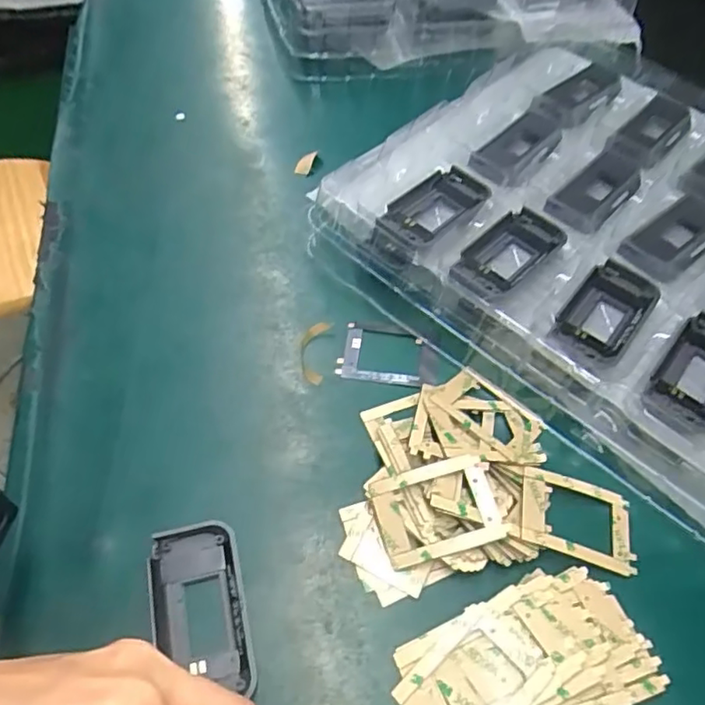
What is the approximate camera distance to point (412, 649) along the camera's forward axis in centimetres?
24.9

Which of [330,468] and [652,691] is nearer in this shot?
[652,691]

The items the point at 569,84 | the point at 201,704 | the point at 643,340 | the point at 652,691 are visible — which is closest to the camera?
the point at 201,704

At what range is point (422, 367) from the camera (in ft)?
1.09

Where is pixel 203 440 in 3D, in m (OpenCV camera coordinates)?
(-0.075, 0.044, 0.304)

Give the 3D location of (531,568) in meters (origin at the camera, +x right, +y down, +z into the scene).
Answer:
(0.079, 0.096, 0.268)

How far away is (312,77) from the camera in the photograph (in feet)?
1.62

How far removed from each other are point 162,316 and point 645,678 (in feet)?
0.98

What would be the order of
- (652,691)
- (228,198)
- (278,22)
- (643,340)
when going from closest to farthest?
(652,691) → (643,340) → (228,198) → (278,22)

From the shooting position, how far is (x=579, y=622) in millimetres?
254

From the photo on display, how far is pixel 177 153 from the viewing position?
17.55 inches

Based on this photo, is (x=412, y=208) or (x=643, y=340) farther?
(x=412, y=208)

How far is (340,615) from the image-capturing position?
0.849 feet

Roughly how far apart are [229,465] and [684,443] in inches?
8.59

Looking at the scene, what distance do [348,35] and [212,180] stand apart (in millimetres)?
185

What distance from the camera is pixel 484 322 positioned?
0.32 metres

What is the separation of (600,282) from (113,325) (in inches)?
11.00

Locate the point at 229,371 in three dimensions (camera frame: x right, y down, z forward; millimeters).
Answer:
(-67, 11, 331)

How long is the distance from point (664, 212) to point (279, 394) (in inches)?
10.53

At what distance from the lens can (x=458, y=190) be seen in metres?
0.38

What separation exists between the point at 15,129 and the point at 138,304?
858 millimetres

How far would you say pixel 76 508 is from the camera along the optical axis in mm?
280

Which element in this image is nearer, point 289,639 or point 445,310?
point 289,639
